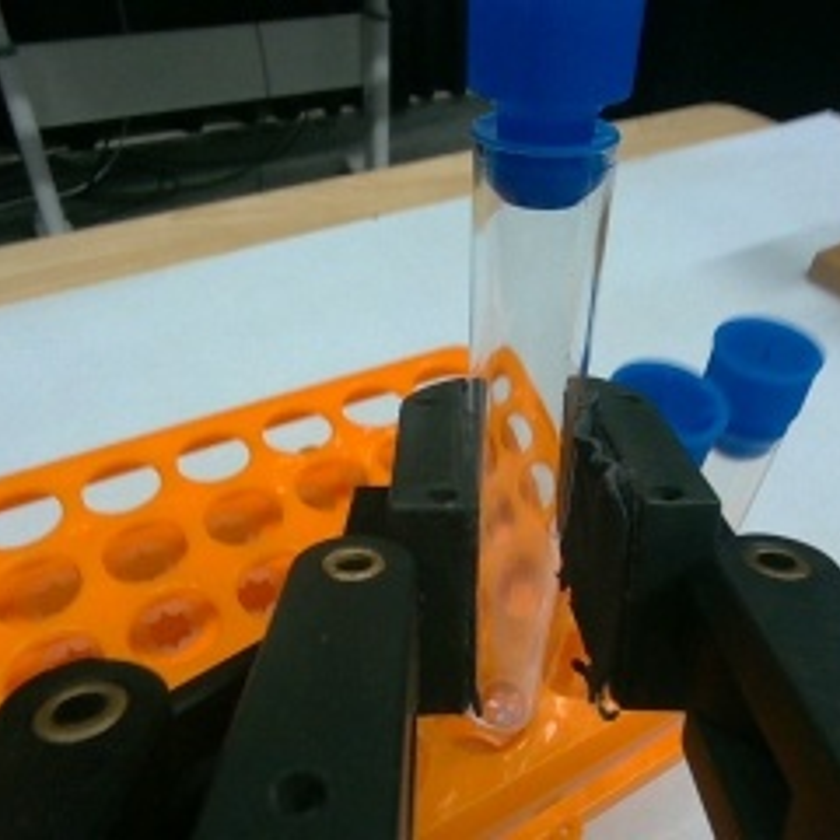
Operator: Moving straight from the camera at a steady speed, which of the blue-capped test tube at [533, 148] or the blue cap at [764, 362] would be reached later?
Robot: the blue cap
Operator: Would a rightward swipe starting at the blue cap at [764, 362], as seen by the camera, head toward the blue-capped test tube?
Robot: no
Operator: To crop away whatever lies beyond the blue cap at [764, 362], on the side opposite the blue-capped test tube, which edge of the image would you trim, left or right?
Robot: right
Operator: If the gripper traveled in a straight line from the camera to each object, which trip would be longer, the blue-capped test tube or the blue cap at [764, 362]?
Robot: the blue cap
